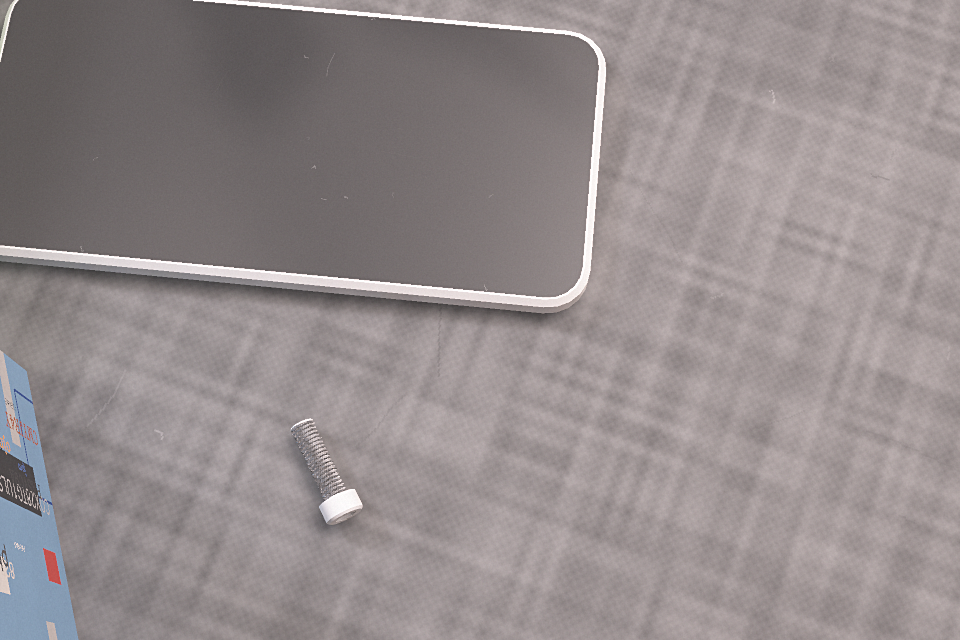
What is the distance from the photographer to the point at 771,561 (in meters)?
0.314

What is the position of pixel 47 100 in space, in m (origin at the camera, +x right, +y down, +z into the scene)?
(-0.109, -0.055, 0.338)

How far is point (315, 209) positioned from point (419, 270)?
30 millimetres

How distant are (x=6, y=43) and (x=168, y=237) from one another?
0.228ft

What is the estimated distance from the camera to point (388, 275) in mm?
325

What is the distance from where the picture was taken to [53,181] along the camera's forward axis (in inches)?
13.06

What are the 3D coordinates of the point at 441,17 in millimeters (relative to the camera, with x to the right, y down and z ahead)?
(-10, -80, 355)

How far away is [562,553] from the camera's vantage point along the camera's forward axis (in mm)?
314

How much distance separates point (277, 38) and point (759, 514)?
0.556ft

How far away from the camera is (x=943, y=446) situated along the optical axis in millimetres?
322

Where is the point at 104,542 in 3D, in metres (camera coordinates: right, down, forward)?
(-0.088, 0.052, 0.314)

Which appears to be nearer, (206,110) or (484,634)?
(484,634)

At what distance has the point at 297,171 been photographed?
333 mm

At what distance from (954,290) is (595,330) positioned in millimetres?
90

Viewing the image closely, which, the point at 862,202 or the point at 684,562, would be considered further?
the point at 862,202

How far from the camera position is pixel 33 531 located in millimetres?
294

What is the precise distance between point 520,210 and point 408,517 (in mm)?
80

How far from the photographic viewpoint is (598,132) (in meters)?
0.337

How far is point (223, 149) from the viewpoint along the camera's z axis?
0.334 metres

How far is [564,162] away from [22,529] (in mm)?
153
